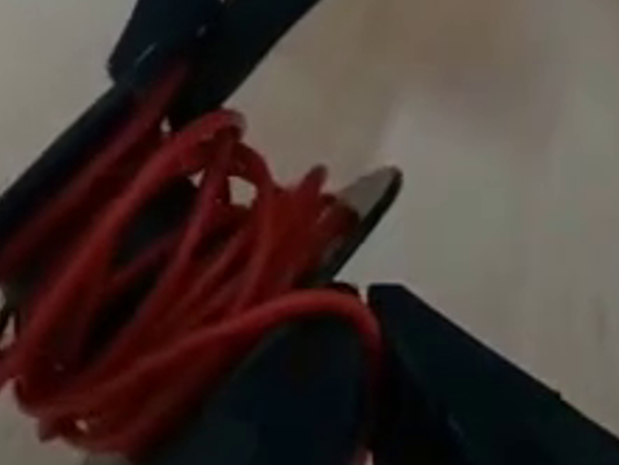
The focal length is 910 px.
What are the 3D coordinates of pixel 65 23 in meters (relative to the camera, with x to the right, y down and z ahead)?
(-0.078, -0.067, 0.283)

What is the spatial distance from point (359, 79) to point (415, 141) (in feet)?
0.10

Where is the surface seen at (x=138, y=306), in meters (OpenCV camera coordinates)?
(-0.021, 0.009, 0.113)

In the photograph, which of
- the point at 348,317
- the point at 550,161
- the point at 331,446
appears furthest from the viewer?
the point at 550,161

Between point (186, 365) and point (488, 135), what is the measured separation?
17.4cm

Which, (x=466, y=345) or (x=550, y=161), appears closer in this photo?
(x=466, y=345)

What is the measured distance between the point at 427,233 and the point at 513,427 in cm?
16.4

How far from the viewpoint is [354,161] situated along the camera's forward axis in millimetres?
250

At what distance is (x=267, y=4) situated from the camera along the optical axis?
12.2 cm

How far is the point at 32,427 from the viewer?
19.3 centimetres

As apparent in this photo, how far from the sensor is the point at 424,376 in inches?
3.23

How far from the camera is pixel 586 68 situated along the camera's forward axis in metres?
0.28

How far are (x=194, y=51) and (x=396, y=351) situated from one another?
0.189 ft

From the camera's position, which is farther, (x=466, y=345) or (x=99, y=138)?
(x=99, y=138)

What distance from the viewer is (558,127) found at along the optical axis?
26.5cm

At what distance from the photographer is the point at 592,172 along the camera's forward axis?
0.25m

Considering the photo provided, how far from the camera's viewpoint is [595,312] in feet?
0.73

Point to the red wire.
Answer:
[144, 273]
